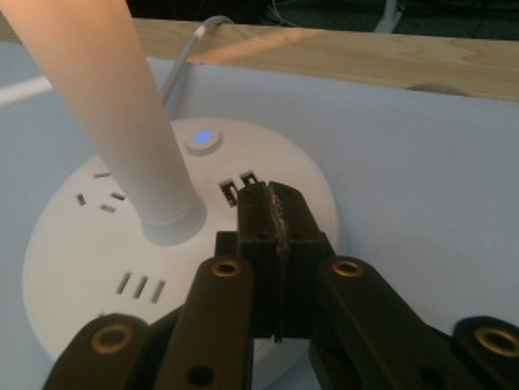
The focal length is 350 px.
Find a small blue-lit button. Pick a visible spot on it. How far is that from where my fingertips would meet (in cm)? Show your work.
Where the fingertips would meet: pixel (259, 215), depth ≈ 11.2 cm
Small blue-lit button: pixel (205, 138), depth ≈ 15.1 cm
Ahead = object depth - fingertip depth = 15.1 - 11.2 = 3.9 cm
Right of the fingertips ≈ -2.0 cm
Down from the fingertips ≈ -3.0 cm
Distance = √(ahead² + right² + down²) = √(3.9² + (-2.0)² + (-3.0)²) = 5.3 cm
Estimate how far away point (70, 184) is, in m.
0.15
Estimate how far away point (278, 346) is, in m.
0.08
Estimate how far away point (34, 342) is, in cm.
14.0
